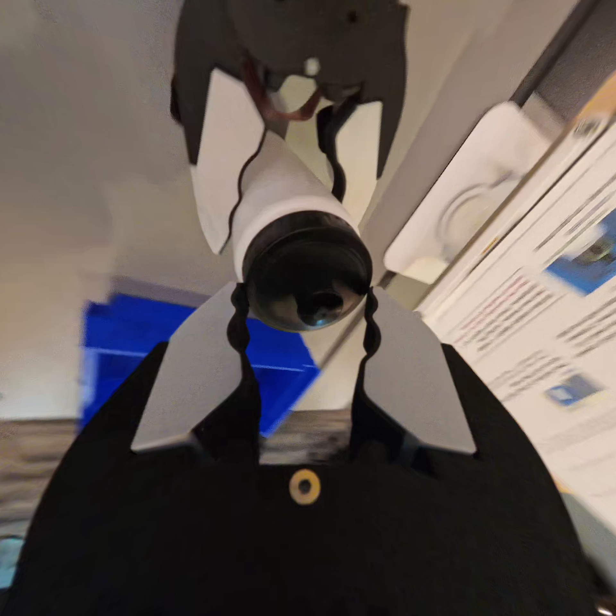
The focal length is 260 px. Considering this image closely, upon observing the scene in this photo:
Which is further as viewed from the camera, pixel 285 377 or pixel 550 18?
pixel 285 377

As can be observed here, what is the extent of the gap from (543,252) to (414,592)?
283 mm

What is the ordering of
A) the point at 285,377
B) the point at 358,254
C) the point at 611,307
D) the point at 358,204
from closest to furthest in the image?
the point at 358,254
the point at 358,204
the point at 611,307
the point at 285,377

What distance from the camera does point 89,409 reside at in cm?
37.7

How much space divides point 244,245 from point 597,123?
0.26m

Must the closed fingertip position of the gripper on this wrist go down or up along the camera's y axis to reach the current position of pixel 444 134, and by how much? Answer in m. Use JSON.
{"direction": "up", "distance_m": 0.188}

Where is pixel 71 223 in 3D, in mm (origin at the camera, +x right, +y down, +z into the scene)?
(-240, -86, 262)

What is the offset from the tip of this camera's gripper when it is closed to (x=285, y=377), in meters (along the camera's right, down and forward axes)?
(-0.040, 0.133, 0.314)

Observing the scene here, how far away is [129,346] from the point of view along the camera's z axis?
268 mm

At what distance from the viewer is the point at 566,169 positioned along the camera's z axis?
20.6 centimetres

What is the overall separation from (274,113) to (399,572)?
0.690 ft

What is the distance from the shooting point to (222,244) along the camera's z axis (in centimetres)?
16.1

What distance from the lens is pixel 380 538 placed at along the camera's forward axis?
0.04 metres

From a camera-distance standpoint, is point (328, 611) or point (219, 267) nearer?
point (328, 611)

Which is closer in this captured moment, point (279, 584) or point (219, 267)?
point (279, 584)

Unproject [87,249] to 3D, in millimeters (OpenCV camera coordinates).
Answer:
(-241, -64, 282)

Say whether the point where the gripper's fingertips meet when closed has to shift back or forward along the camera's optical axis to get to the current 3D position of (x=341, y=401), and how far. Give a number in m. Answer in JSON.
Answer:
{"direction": "forward", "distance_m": 0.554}

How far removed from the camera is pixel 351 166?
0.15 m

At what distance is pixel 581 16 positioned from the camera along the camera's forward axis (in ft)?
0.83

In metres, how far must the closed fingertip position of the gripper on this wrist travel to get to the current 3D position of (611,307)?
0.26

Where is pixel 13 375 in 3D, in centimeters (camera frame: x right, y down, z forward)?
(-42.2, 9.6, 37.0)

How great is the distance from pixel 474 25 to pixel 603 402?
357mm

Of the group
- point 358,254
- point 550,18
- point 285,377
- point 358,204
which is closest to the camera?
point 358,254

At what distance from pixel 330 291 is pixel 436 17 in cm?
29.0

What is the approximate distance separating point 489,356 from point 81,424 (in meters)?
0.53

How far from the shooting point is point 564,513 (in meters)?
0.05

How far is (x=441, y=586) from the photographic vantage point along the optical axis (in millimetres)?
38
